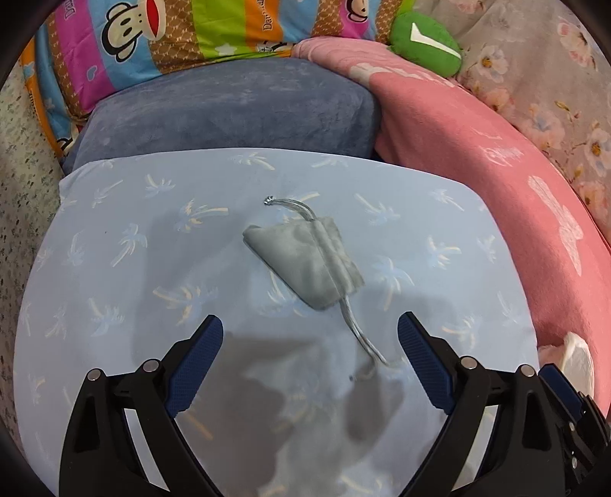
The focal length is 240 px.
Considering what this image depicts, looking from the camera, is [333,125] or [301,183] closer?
[301,183]

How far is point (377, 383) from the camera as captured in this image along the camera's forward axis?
0.15 metres

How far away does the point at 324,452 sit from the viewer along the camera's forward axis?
0.384 ft

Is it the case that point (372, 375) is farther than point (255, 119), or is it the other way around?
point (255, 119)

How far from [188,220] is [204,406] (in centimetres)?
16.3

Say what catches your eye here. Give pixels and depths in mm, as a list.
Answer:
- grey-blue cushion [229, 111]: 354 mm
- pink blanket [458, 134]: 344 mm
- small grey pouch [306, 260]: 176 mm
- pale blue pillow [134, 268]: 169 mm

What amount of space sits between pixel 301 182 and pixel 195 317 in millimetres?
168

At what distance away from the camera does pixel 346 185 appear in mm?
252

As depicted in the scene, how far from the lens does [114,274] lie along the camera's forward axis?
0.16 m

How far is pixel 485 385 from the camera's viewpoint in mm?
53

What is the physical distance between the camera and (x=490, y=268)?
0.741 feet

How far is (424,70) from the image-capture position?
0.60 m

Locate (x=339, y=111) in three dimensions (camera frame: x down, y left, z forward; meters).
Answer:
(-0.314, -0.065, 0.467)

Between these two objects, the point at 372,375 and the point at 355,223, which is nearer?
the point at 372,375

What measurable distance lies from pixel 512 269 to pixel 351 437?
29.2cm

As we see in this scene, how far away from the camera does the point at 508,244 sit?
31.5cm

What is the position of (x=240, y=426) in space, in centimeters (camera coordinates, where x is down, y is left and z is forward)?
(11.9, 4.7, 12.0)

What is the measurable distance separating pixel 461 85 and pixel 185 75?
1.11m
